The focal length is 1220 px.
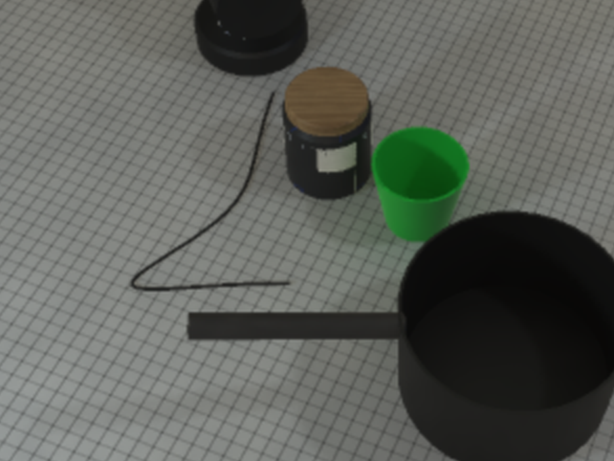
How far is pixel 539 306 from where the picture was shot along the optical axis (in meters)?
1.133

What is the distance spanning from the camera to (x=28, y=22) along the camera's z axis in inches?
54.18

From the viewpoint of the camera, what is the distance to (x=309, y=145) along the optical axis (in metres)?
1.152

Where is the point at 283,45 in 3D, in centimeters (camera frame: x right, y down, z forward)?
(-2.3, -19.4, 129.9)

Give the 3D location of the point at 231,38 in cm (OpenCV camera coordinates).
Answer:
(-7.7, -20.0, 130.6)

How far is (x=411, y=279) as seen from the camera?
105.1 centimetres

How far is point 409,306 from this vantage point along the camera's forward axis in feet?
3.542

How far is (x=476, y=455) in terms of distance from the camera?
3.360 feet

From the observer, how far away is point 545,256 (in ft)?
3.599

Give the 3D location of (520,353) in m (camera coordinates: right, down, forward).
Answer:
(0.194, 0.113, 1.105)

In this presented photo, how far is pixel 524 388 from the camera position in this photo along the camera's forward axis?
42.64 inches

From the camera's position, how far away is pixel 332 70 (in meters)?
1.171
